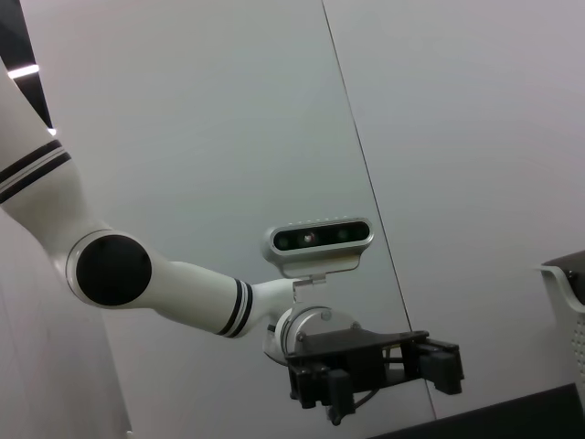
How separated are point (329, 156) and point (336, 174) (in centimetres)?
2.6

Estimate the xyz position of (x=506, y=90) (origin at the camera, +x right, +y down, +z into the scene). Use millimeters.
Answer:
(292, -184, 782)

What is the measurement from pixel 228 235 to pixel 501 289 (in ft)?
1.26

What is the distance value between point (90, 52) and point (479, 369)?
68.7 cm

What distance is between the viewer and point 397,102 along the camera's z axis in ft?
2.56

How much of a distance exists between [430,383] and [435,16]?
51.2 cm

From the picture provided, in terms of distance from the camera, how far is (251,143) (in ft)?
2.53

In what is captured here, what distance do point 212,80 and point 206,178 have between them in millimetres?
137

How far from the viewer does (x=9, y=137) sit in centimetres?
45.2

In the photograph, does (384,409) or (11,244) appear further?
(11,244)

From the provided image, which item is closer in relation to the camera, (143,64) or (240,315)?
(240,315)

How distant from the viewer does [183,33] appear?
76.5 centimetres

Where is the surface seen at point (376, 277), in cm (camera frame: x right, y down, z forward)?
(10.9, 7.9, 77.4)

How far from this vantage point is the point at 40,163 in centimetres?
46.1

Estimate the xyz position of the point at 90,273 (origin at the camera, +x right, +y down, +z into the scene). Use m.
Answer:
(-0.174, 0.044, 0.467)

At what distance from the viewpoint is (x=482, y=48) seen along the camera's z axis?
783 millimetres

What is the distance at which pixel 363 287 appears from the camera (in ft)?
2.54

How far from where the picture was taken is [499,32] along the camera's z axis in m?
0.78

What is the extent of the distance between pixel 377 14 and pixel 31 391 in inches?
41.61

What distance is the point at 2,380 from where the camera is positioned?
121.1 cm

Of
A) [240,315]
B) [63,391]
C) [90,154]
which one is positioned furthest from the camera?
[63,391]

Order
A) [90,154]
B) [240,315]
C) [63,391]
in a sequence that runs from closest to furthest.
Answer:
[240,315], [90,154], [63,391]
